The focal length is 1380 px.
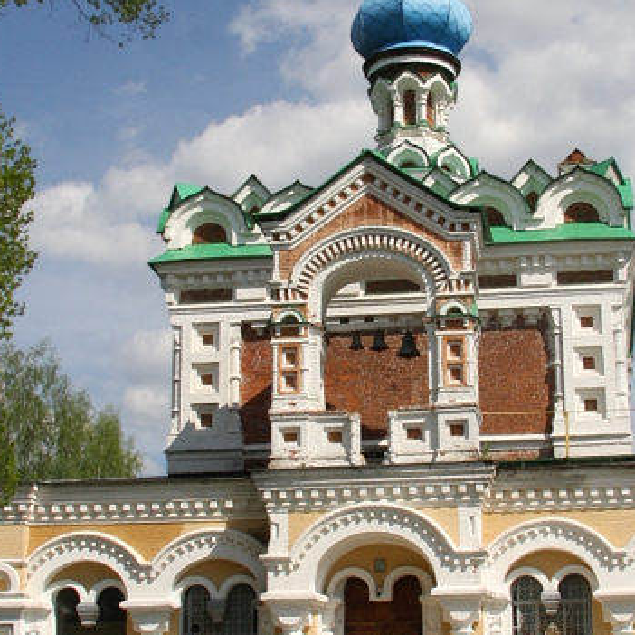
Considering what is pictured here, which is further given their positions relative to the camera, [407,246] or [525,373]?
[525,373]

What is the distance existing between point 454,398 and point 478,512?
1.81 metres

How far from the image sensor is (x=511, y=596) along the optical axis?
19440 millimetres

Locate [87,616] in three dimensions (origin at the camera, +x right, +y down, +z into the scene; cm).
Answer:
(-336, 438, 2041)

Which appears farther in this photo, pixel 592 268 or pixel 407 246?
pixel 592 268

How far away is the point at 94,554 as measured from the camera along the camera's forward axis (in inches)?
803

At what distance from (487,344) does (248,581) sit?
703cm

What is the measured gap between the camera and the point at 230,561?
2008cm

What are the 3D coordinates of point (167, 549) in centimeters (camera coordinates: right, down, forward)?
(-217, 336, 2017)

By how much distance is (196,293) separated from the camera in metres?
26.2

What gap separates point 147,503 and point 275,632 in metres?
2.85

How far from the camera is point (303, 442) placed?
19573 mm

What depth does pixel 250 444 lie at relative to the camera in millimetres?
24608

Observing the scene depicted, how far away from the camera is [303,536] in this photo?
18.8 m

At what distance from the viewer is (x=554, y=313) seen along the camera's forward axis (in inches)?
973

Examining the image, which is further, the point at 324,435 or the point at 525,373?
the point at 525,373

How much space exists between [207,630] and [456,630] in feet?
13.0

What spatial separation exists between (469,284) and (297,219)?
2831 mm

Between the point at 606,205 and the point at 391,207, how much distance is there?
6.54 metres

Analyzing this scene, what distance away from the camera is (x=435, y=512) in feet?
61.1

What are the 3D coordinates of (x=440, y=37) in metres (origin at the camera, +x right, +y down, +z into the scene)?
(2.65, -6.02, 29.72)
